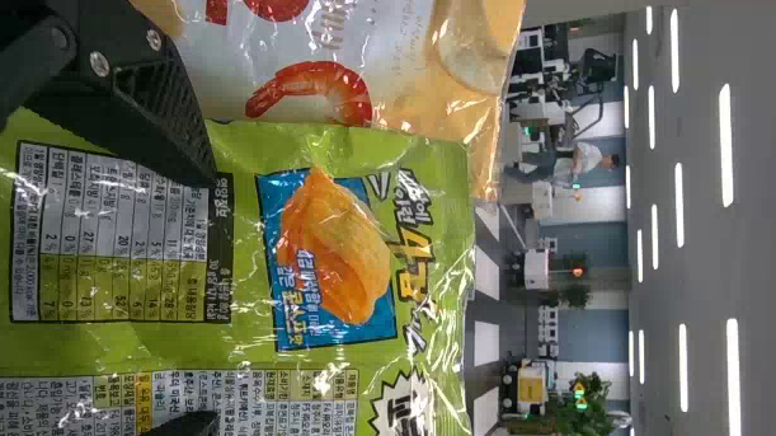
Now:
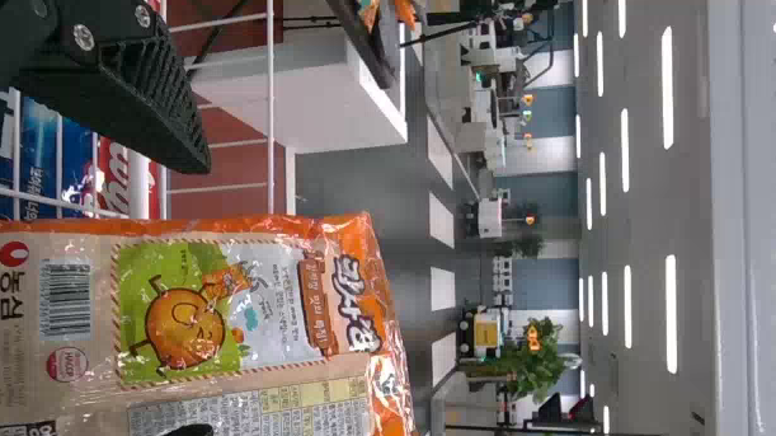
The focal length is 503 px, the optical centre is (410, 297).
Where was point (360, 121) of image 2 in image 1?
hidden
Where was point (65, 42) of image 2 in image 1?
on the gripper
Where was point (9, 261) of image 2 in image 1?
out of view
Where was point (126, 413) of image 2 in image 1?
out of view
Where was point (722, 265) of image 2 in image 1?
out of view
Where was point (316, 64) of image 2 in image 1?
hidden
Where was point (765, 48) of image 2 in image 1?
out of view
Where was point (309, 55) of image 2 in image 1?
hidden
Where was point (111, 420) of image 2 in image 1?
out of view
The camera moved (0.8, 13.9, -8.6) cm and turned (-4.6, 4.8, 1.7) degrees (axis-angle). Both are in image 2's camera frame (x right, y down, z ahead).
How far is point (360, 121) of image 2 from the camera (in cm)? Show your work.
In image 1: hidden, so can't triangulate
Estimated depth ≈ 219.4 cm
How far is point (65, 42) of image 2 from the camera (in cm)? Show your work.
In image 1: it moves with the camera, so can't triangulate
Estimated depth ≈ 9.9 cm
